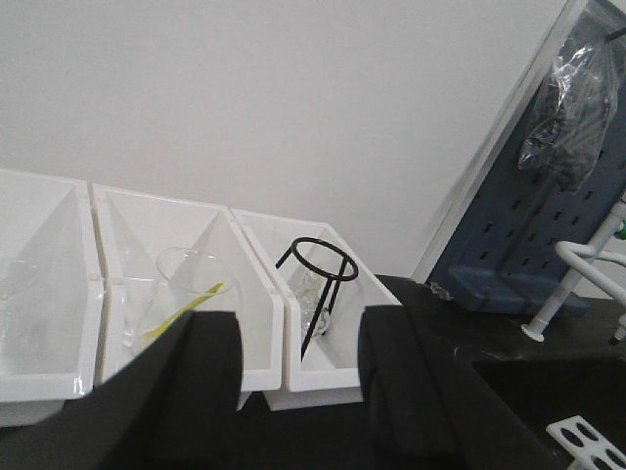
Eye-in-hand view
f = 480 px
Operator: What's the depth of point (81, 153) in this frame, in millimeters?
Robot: 560 millimeters
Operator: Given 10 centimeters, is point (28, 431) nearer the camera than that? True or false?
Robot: true
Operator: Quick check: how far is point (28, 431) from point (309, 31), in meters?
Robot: 0.601 meters
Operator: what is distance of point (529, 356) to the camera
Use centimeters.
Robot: 82.6 centimeters
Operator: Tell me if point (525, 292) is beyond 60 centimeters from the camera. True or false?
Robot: true
